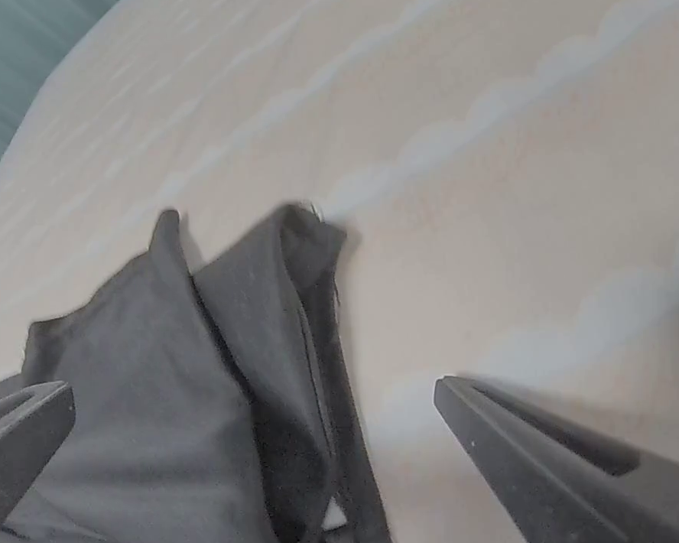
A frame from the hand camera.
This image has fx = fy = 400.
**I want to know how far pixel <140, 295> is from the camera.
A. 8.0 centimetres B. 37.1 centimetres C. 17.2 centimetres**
C. 17.2 centimetres

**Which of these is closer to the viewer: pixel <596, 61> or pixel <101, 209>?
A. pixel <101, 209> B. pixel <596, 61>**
B. pixel <596, 61>

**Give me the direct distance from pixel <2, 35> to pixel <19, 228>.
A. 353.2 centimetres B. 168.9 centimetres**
B. 168.9 centimetres

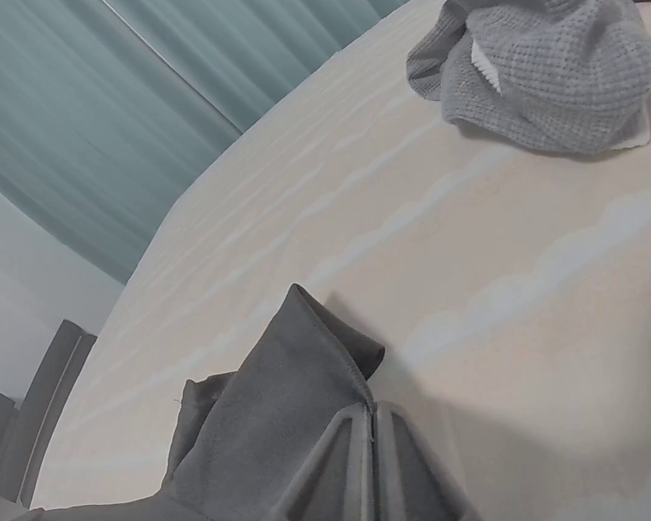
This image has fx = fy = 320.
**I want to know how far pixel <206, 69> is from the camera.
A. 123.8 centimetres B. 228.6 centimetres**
A. 123.8 centimetres

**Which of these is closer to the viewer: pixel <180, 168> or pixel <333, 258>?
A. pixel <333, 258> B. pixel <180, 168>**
A. pixel <333, 258>

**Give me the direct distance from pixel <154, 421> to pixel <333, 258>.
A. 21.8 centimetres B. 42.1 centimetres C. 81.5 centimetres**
A. 21.8 centimetres

